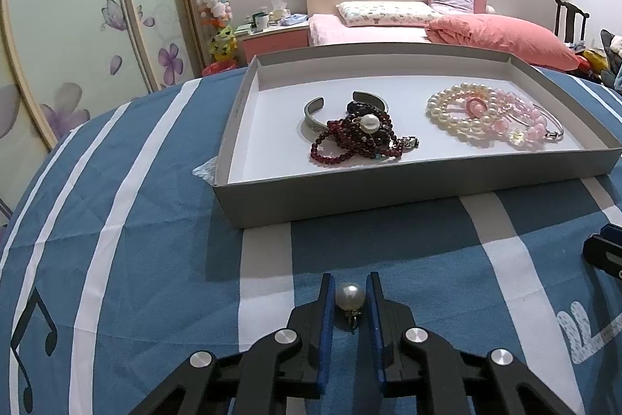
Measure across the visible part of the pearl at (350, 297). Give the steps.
Real size ≈ 1.3 cm
Edges: (350, 282), (350, 311)
Apparent size = 311 - 282 = 29 px
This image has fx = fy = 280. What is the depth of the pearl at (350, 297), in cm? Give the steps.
Distance from the camera = focal length × real size / apparent size = 280 × 1.3 / 29 = 12.6 cm
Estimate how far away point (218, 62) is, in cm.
165.1
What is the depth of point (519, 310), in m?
0.12
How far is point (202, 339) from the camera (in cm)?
11.1
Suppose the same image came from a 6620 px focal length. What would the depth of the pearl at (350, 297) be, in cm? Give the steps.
Distance from the camera = focal length × real size / apparent size = 6620 × 1.3 / 29 = 296.8 cm
